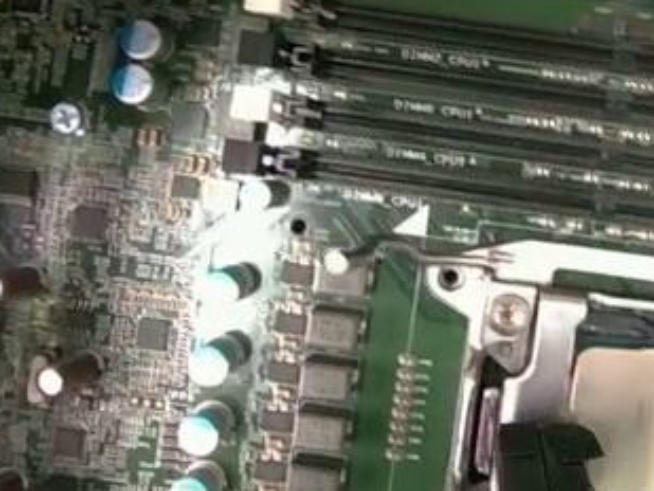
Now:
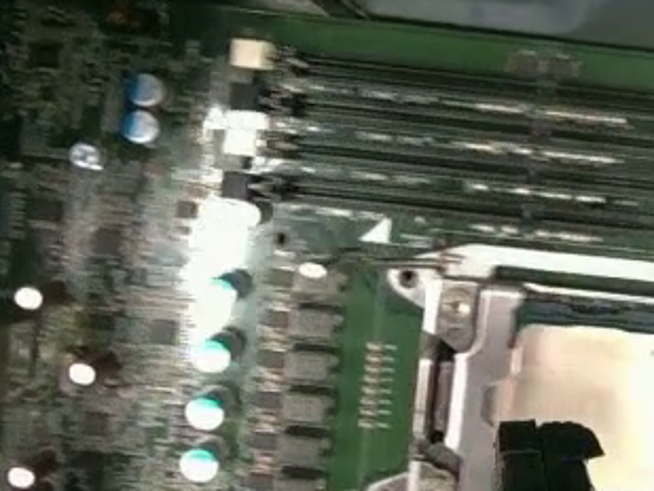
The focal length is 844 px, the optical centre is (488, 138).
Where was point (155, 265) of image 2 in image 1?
[146, 253]
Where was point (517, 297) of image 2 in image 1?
[581, 308]
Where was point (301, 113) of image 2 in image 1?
[326, 73]
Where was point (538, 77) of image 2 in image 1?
[615, 40]
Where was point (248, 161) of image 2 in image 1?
[261, 129]
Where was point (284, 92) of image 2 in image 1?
[307, 45]
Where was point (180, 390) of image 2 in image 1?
[172, 405]
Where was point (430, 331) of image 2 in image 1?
[475, 344]
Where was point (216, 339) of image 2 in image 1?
[214, 345]
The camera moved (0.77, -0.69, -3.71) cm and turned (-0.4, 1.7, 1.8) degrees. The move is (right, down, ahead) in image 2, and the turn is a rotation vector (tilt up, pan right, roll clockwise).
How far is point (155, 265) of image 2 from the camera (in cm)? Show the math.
Same point in image 1: (146, 253)
Lens distortion: small
With the camera's turn undone = (146, 253) rotated by (0.4, -1.7, -1.8) degrees = (121, 260)
Disparity in x = 121 - 155 = -34 px
Pixels from centre = 121 - 488 = -367 px
Depth = (focal length * move right - pixels from centre * move ahead) / disparity = (844 * 0.77 - (-367) * (-3.71)) / (-34) = (649.88 - 1361.57) / (-34) = -711.69 / (-34) = 20.9 cm
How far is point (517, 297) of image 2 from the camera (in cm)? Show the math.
Same point in image 1: (581, 308)
Lens distortion: small
With the camera's turn undone = (581, 308) rotated by (0.4, -1.7, -1.8) degrees = (561, 299)
Disparity in x = 561 - 517 = 44 px
Pixels from centre = 561 - 488 = 73 px
Depth = (focal length * move right - pixels from centre * move ahead) / disparity = (844 * 0.77 - 73 * (-3.71)) / 44 = (649.88 - (-270.83)) / 44 = 920.71 / 44 = 20.9 cm
